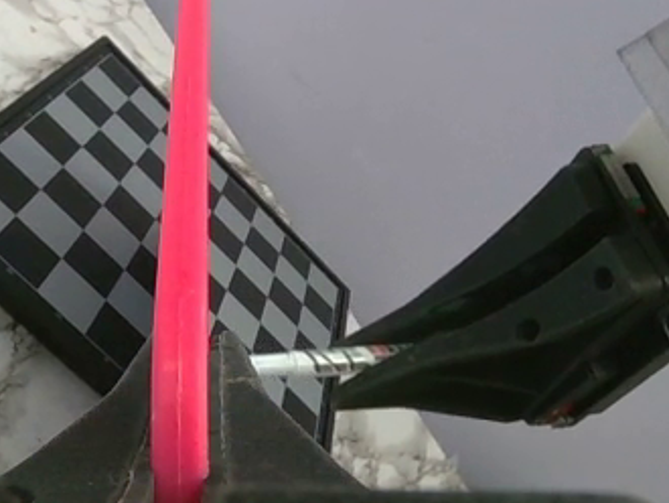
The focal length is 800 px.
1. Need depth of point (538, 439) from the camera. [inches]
Around 30.5 in
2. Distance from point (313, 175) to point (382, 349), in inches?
Around 20.8 in
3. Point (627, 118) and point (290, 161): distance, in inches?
Around 12.5 in
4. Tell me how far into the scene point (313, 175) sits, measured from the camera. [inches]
Around 32.4 in
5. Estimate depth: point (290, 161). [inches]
Around 32.7 in
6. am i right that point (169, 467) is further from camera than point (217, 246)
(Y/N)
N
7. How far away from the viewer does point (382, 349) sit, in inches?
Around 12.2 in
